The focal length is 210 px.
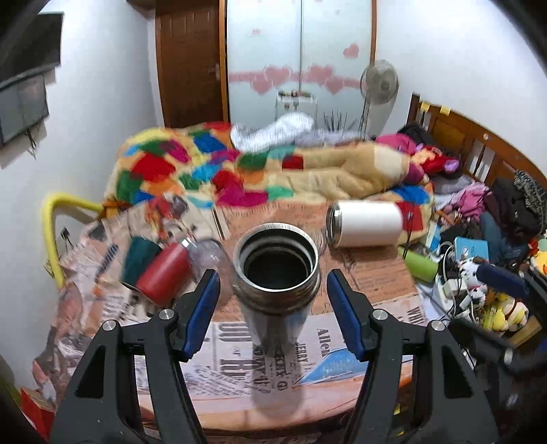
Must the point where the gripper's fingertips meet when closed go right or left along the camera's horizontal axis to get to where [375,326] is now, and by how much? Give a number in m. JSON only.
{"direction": "right", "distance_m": 0.041}

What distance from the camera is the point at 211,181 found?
756 mm

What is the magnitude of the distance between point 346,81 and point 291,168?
173.4 cm

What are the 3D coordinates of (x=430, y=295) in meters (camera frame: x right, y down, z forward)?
(0.474, 0.230, 0.476)

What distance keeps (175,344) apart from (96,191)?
5.825 feet

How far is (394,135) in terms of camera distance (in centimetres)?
125.3

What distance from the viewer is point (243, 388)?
8.43 inches

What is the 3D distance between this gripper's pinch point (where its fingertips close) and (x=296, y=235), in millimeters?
30

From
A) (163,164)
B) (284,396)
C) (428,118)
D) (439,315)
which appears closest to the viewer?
(284,396)

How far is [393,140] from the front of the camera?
1.21 m

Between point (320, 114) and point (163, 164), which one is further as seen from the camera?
point (320, 114)

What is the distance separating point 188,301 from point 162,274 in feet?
0.81

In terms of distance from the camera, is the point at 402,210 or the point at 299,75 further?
the point at 299,75

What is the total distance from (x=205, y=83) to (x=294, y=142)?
2127 mm

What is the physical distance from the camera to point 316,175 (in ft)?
2.32

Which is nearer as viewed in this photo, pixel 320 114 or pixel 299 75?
pixel 299 75

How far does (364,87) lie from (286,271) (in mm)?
1839

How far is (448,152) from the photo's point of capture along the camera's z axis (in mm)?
876

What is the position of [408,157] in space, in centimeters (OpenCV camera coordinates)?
(53.7, -25.1, 69.1)

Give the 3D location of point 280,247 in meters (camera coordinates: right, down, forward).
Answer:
(0.005, 0.019, 0.147)

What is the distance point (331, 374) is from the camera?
0.744 feet

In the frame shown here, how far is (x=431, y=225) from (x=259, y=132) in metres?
0.96

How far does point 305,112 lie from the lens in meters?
1.68

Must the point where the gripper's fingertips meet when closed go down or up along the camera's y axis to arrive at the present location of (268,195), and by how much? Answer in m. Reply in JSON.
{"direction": "up", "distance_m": 0.116}

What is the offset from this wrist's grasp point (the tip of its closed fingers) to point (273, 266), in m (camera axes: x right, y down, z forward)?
(0.000, -0.001, 0.020)

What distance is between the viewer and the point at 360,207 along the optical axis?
13.76 inches

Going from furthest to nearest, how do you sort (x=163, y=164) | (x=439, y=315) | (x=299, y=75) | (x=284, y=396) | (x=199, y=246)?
(x=299, y=75)
(x=163, y=164)
(x=439, y=315)
(x=199, y=246)
(x=284, y=396)
